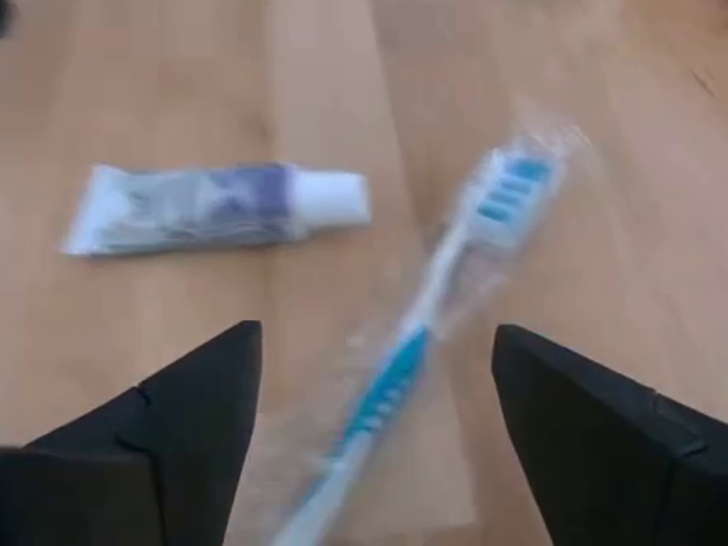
- Tell me how much farther the gripper must advance to line up with the toothbrush.
A. 2.4 inches
B. 7.8 inches
C. 4.3 inches
D. 14.1 inches
- A
- Tell me how much farther the gripper must advance to line up with the ribbed white cap.
A. 1.6 inches
B. 2.4 inches
- B
- am I lined up on the ribbed white cap to within 0.4 inches
A. Yes
B. No
- B
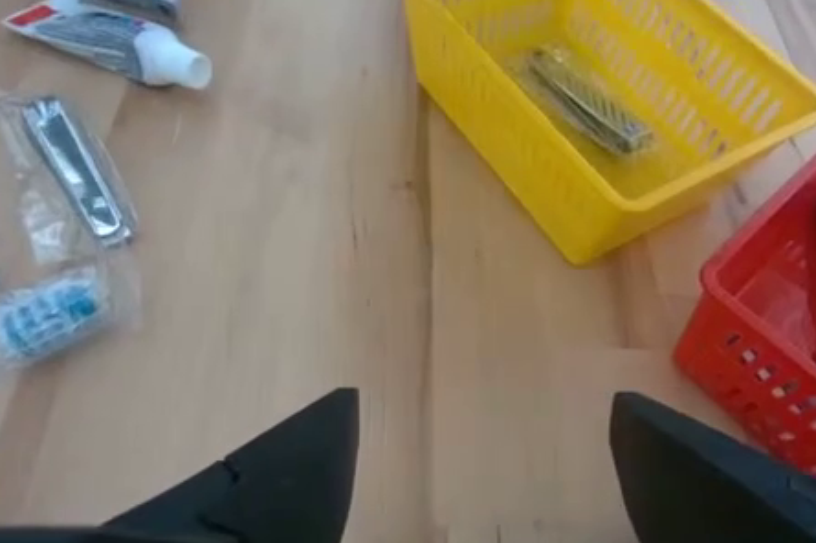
- Tell me how much farther the gripper must advance to line up with the toothbrush at (52, 314).
A. 4.8 inches
B. 3.4 inches
- B
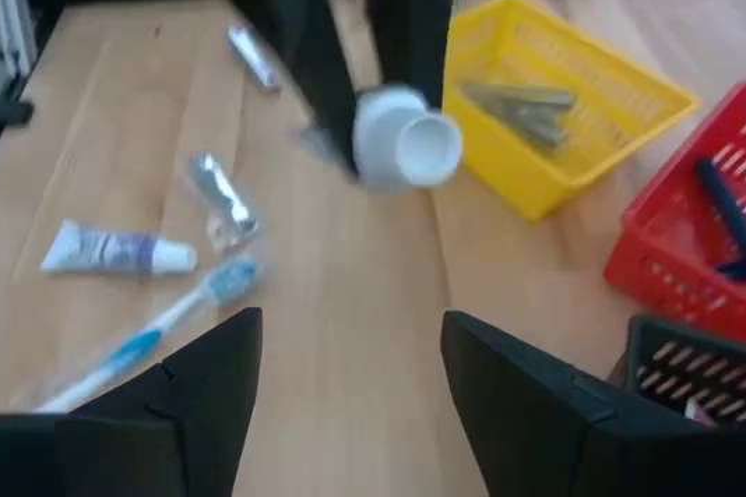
- Tell me how much farther the gripper must advance to line up with the toothbrush at (231, 279).
A. 25.8 inches
B. 12.2 inches
C. 2.7 inches
D. 5.8 inches
- D
